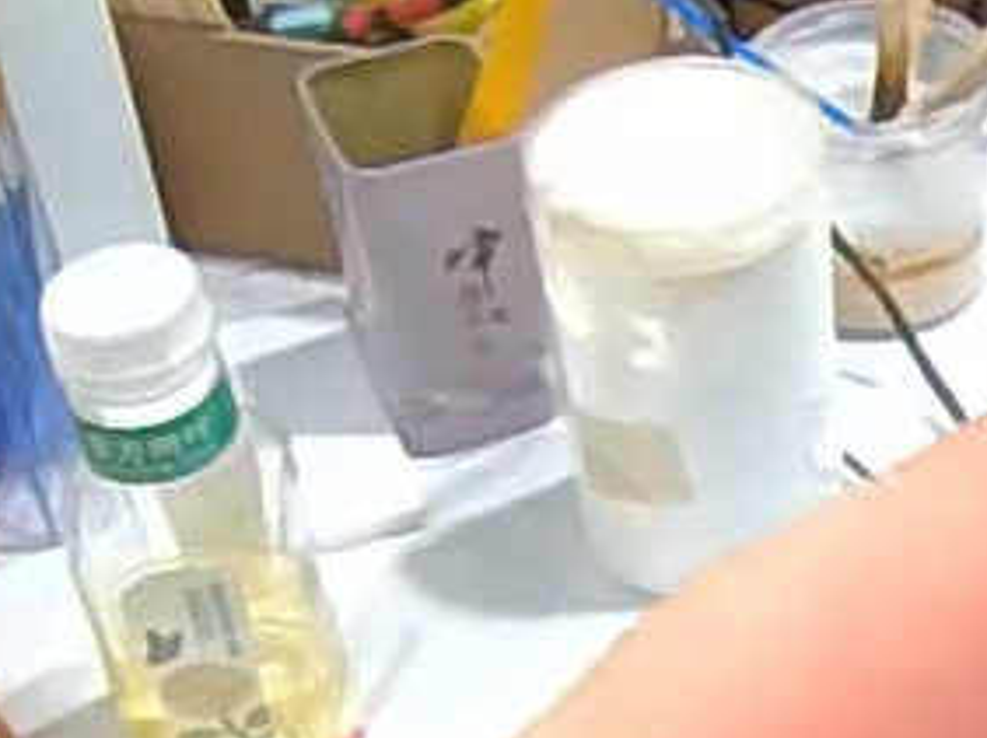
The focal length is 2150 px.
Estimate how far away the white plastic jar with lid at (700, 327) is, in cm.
60.8
